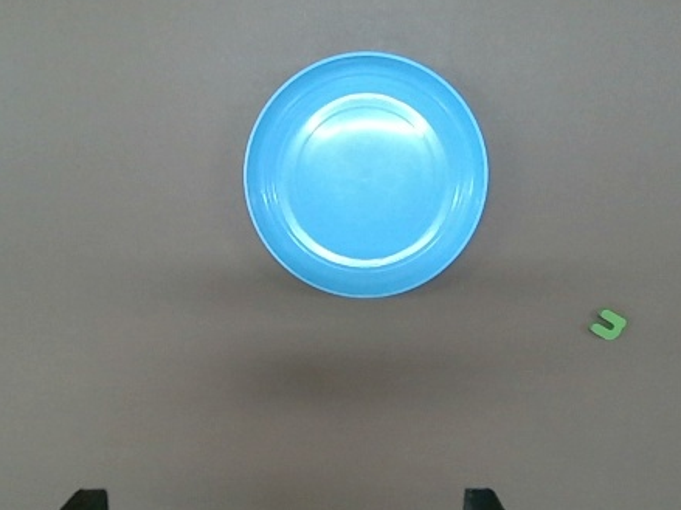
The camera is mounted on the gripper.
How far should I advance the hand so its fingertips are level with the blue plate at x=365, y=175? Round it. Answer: about 0.35 metres
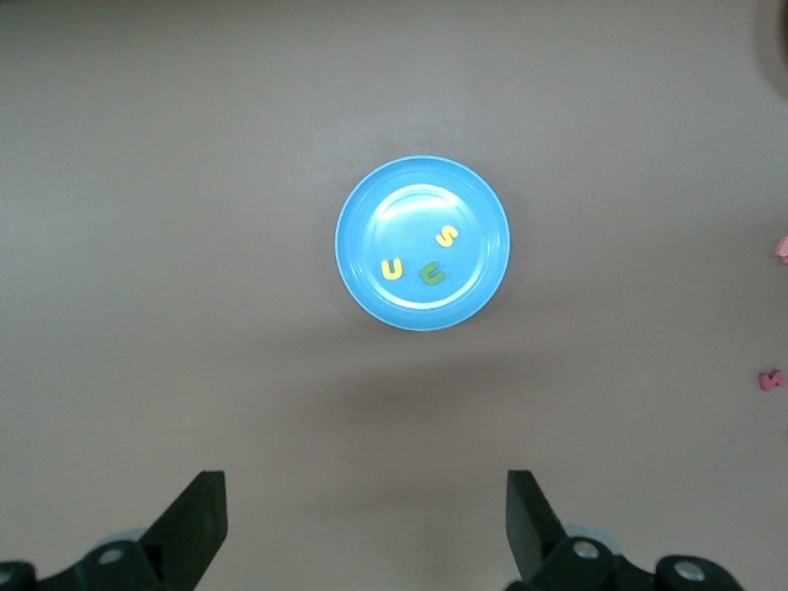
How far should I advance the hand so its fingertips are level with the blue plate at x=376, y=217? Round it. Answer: about 0.40 metres
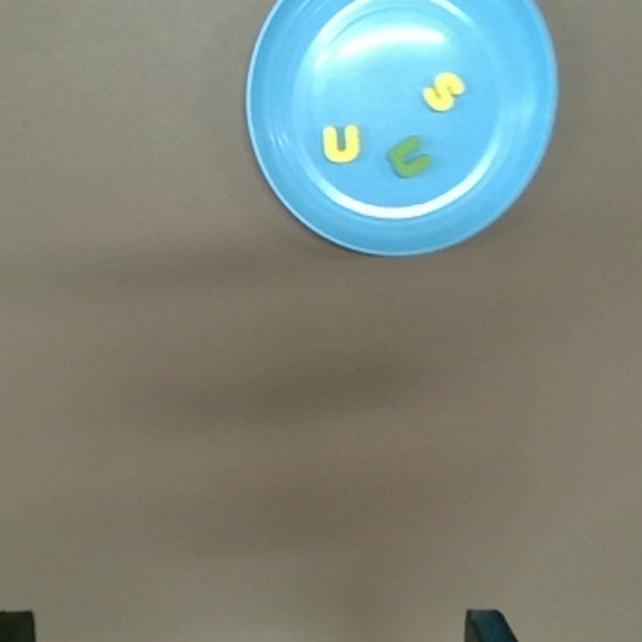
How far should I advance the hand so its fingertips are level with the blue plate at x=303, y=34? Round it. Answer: about 0.32 metres
